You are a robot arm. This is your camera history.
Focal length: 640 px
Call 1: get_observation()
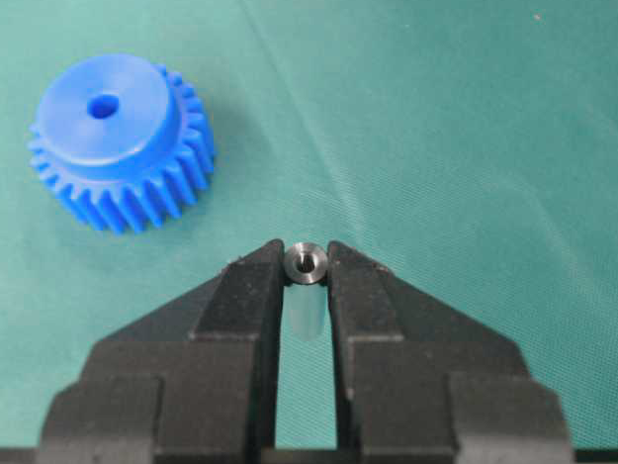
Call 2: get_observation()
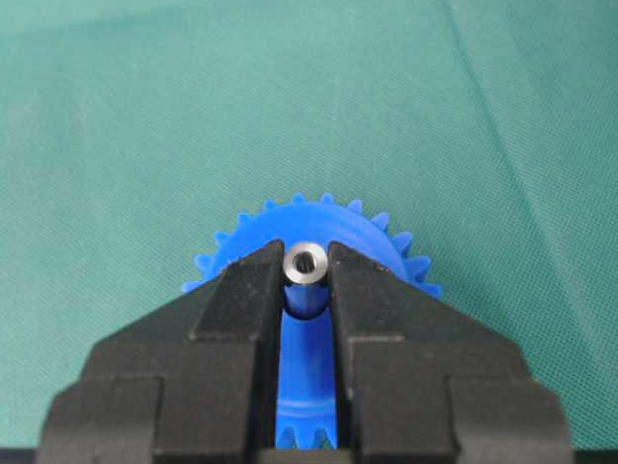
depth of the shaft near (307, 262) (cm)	14.5
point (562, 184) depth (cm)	23.5
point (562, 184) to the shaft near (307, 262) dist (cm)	13.2
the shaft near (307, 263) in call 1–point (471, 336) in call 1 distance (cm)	5.6
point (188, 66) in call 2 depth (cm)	27.0
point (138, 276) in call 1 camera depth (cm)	28.6
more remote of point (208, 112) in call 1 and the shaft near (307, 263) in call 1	point (208, 112) in call 1
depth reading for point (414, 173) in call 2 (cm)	24.1
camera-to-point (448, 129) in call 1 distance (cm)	31.1
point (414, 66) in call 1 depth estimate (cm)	33.1
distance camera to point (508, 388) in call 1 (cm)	8.2
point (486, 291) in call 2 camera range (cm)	22.0
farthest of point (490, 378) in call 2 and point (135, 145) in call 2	point (135, 145) in call 2
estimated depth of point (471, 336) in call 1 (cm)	9.7
